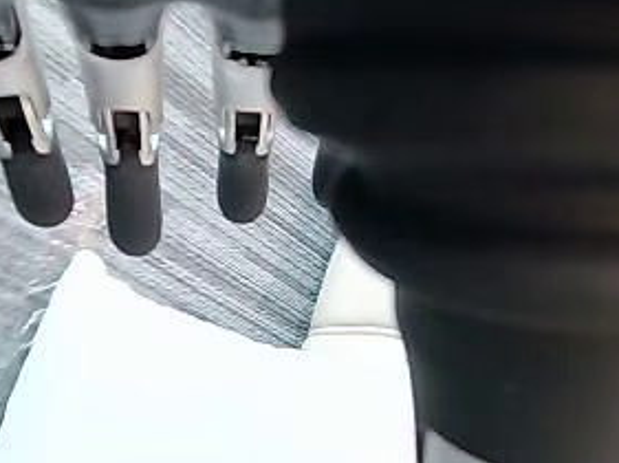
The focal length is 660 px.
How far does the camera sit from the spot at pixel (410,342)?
around 7.5 cm
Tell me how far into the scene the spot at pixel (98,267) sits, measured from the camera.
around 62.6 cm
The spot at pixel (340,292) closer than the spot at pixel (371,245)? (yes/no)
no
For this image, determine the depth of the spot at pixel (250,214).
around 17.6 cm
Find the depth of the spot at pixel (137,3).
around 8.2 cm
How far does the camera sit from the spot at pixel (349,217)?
around 7.0 cm
